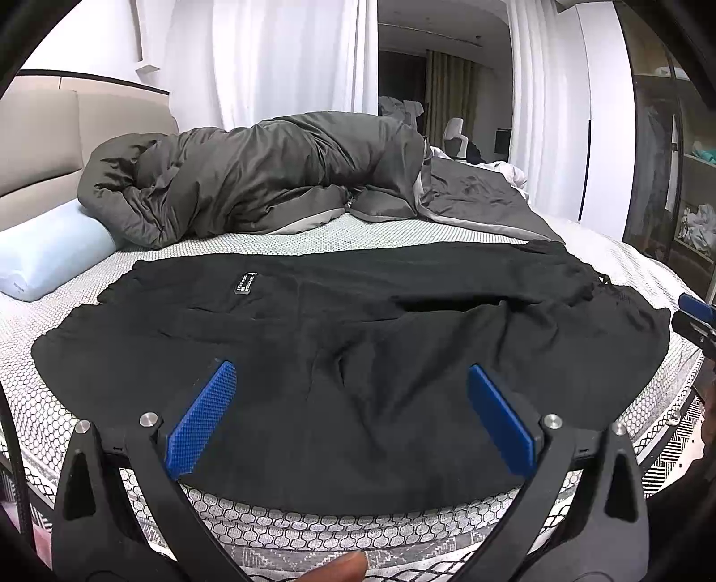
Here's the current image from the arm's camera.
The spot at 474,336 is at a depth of 25.8 cm.
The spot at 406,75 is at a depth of 327.7 cm.
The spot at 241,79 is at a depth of 145.5 cm.
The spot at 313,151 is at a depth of 77.4 cm.
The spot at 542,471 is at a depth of 4.3 cm.
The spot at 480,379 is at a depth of 9.4 cm.
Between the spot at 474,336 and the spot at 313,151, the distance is 73.3 cm.
